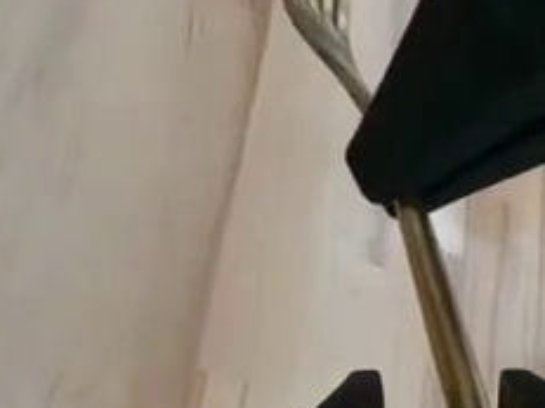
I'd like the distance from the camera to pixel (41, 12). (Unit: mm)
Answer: about 238 millimetres
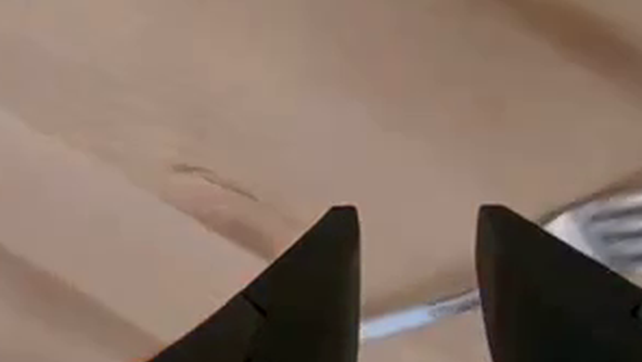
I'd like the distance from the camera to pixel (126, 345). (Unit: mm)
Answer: about 211 millimetres
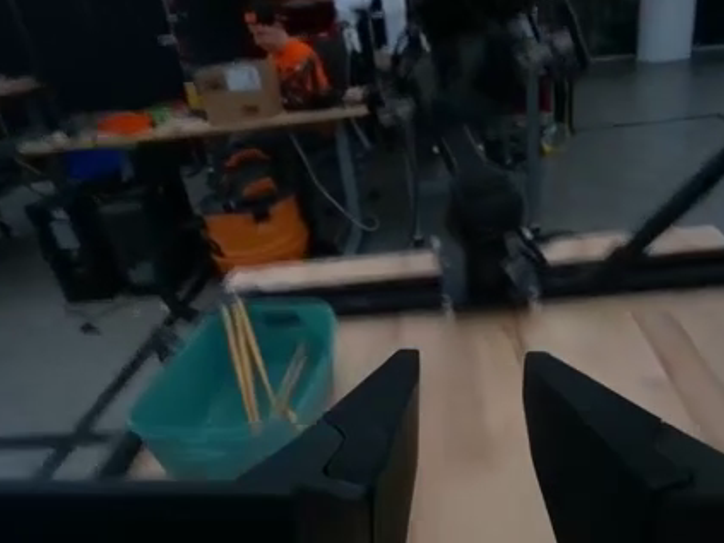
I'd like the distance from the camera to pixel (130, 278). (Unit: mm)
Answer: about 2926 millimetres
